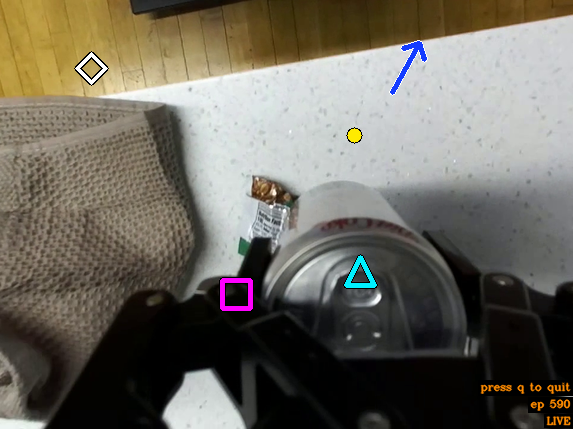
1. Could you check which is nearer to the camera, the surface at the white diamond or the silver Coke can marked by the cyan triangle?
the silver Coke can marked by the cyan triangle
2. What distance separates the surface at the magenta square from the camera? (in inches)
about 4.7 in
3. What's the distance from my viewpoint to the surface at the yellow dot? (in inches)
about 11.2 in
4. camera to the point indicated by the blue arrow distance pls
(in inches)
about 10.7 in
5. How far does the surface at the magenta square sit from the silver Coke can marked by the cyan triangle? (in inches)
about 1.4 in
